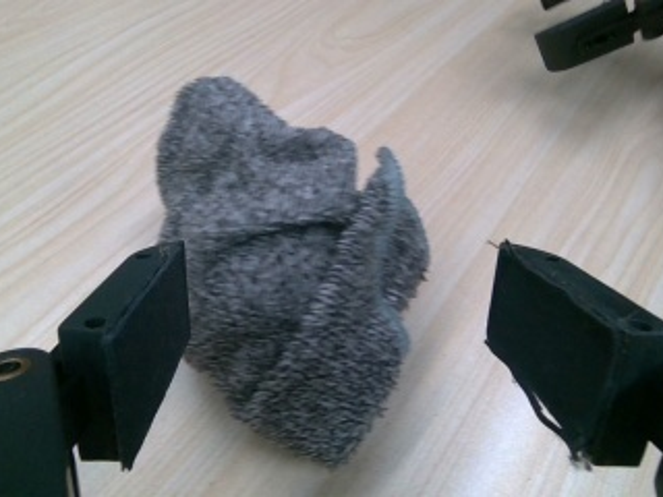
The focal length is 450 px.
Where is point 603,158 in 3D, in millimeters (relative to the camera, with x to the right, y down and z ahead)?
(145, -48, 250)

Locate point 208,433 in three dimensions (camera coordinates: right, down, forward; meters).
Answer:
(-0.042, 0.064, 0.150)

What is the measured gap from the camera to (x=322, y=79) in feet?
0.885

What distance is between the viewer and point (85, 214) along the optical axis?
0.198m

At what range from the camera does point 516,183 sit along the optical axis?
0.233 metres

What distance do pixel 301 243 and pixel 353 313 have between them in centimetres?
2.5

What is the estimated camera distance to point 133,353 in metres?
0.070

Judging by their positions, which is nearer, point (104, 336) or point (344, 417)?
point (104, 336)

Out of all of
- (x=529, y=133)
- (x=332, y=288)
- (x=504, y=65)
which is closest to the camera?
(x=332, y=288)

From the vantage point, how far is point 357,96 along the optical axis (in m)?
0.263

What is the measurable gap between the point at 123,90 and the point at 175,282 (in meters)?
0.208

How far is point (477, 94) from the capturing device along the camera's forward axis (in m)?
0.275

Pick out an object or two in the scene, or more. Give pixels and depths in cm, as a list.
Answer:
- crumpled grey knitted sock (297,272): 12.6 cm

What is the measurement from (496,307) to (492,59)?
0.824 feet

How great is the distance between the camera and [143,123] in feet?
0.771

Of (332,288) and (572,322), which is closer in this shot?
(572,322)

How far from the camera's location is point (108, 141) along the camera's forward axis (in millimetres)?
225
